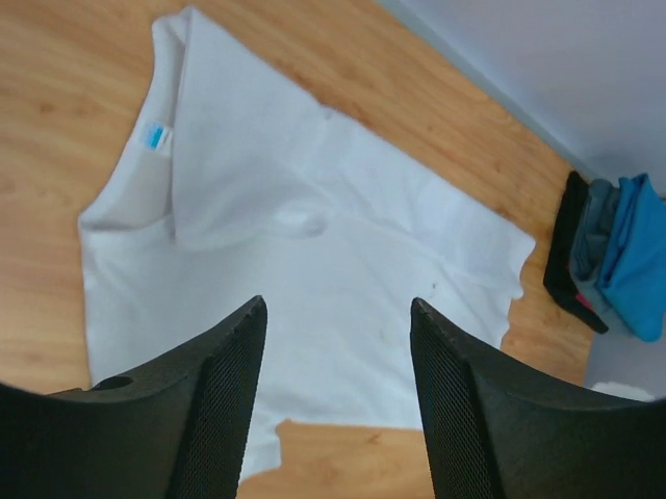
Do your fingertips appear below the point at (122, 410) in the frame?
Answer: No.
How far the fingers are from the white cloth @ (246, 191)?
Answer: Something like 278 mm.
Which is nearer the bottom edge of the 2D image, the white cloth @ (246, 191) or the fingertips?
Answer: The fingertips are closer to the bottom edge than the white cloth @ (246, 191).
